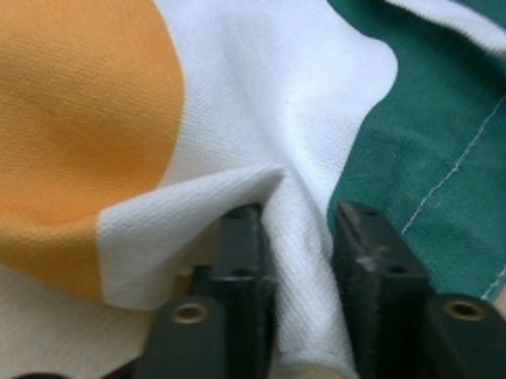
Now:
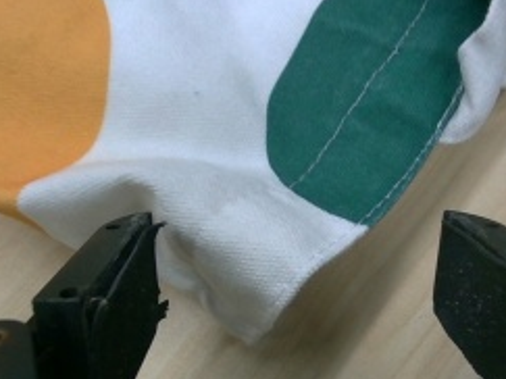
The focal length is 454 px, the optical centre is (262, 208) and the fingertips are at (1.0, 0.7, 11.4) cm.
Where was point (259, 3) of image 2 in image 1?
[301, 112]
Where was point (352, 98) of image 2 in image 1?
[407, 216]
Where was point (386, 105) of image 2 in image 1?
[447, 225]
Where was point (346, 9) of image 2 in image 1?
[400, 117]
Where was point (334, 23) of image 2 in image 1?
[387, 131]
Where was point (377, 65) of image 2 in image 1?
[435, 181]
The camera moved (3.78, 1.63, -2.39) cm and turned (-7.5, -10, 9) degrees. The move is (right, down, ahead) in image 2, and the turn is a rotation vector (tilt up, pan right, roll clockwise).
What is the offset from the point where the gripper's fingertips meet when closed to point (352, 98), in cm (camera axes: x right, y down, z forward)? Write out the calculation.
In image 1: (407, 216)
Lens distortion: small
Without the rotation = (407, 216) rotated by (7.5, 10, -9) degrees = (497, 123)
Parallax in x = 497 - 352 = 145 px
Pixels from centre = 497 - 262 = 235 px
Depth = (focal length × move right - pixels from centre × move ahead) / parallax = (454 × 3.78 - 235 × (-2.39)) / 145 = (1716.12 - (-561.65)) / 145 = 2277.77 / 145 = 15.7 cm
Right of the camera = (x - centre x) × depth / focal length = (352 - 262) × 15.7 / 454 = 3.1 cm
Down from the camera = (y - centre y) × depth / focal length = (98 - 208) × 15.7 / 454 = -3.8 cm
From the fingertips = (right, down, depth) - fingertips = (3.1, -3.8, 15.7) - (1.0, 0.7, 11.4) = (2.1, -4.5, 4.3) cm
If I closed now, would that point be between the fingertips? no
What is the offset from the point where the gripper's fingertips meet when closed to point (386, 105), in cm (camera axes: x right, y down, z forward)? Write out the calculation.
In image 1: (447, 225)
Lens distortion: small
Without the rotation = (447, 225) rotated by (7.5, 10, -9) degrees = (545, 125)
Parallax in x = 545 - 386 = 159 px
Pixels from centre = 545 - 262 = 283 px
Depth = (focal length × move right - pixels from centre × move ahead) / parallax = (454 × 3.78 - 283 × (-2.39)) / 159 = (1716.12 - (-676.37)) / 159 = 2392.49 / 159 = 15.0 cm
Right of the camera = (x - centre x) × depth / focal length = (386 - 262) × 15.0 / 454 = 4.1 cm
Down from the camera = (y - centre y) × depth / focal length = (105 - 208) × 15.0 / 454 = -3.4 cm
From the fingertips = (right, down, depth) - fingertips = (4.1, -3.4, 15.0) - (1.0, 0.7, 11.4) = (3.1, -4.1, 3.6) cm
If I closed now, would that point be between the fingertips? no
